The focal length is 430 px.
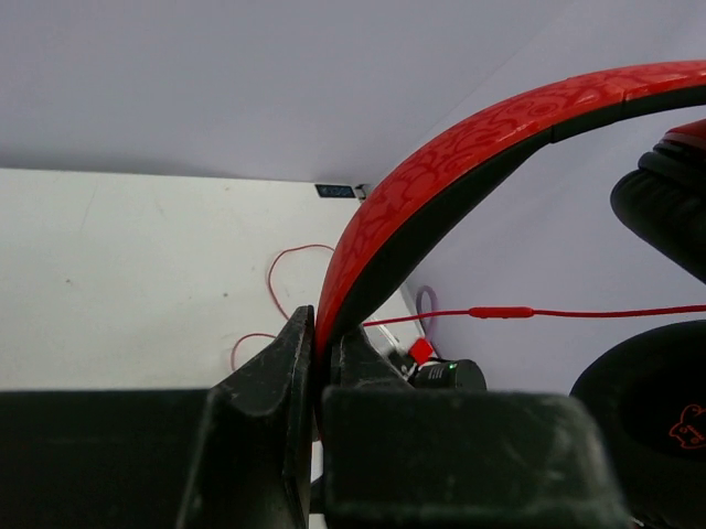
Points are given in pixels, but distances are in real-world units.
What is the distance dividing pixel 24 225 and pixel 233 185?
1.060 feet

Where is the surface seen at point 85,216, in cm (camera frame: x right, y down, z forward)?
(-35.5, -7.1, 58.8)

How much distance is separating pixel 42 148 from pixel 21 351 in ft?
0.877

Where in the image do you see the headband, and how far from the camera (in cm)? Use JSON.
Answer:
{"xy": [441, 154], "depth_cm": 9.7}

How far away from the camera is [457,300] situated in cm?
90.2

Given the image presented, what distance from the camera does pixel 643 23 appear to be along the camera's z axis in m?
0.632

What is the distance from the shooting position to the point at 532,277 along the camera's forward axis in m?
0.789

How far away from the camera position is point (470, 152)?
0.304 feet

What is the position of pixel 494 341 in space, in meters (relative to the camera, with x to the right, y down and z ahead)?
(0.297, 0.143, 0.855)

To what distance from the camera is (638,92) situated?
8.6 centimetres

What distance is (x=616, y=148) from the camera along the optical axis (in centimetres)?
67.4

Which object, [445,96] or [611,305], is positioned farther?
[445,96]

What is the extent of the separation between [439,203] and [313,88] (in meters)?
0.622

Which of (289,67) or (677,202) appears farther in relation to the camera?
(289,67)

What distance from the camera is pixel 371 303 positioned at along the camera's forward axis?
109 mm

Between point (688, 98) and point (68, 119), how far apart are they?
633 millimetres

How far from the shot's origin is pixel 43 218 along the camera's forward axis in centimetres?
55.4

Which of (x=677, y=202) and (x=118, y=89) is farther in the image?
(x=118, y=89)
